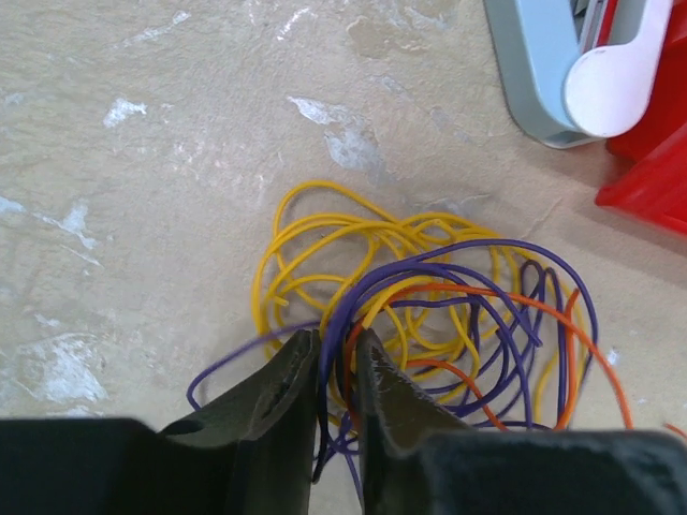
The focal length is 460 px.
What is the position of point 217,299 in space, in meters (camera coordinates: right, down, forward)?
(-0.042, 0.014, 0.156)

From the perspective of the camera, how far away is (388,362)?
0.360 ft

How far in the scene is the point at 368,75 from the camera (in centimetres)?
15.1

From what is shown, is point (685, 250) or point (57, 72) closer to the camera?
point (57, 72)

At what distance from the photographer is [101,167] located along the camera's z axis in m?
0.148

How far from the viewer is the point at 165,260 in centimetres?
15.3

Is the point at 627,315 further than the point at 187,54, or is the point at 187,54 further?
the point at 627,315

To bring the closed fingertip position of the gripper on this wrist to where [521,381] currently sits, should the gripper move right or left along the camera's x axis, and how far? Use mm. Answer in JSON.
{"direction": "right", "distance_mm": 67}

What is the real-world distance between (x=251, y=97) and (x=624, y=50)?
11.2 centimetres

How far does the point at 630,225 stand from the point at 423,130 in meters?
0.085

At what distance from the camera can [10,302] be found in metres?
0.151

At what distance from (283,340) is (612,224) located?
0.125 m

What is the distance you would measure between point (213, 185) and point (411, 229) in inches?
2.64

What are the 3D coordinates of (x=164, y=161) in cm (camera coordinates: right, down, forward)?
(-5.7, -3.1, 15.0)

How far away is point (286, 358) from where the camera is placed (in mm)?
113

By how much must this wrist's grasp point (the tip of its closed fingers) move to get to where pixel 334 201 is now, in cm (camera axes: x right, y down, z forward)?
(-0.1, -4.5, 0.7)

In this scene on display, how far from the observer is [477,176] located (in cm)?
15.8

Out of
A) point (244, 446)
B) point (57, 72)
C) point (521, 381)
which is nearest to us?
point (244, 446)

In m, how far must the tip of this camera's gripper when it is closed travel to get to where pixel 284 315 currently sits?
0.022

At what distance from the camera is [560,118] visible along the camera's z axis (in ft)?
0.435

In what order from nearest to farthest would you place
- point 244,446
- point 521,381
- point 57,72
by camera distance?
point 244,446, point 57,72, point 521,381

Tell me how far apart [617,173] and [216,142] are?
0.460ft

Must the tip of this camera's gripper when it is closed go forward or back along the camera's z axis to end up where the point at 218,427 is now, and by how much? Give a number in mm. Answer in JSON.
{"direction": "back", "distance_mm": 76}

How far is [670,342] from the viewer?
171 mm

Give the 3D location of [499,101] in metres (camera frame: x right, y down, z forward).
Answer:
(0.053, -0.053, 0.155)

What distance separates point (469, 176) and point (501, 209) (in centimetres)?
1.7

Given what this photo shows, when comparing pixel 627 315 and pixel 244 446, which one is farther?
pixel 627 315
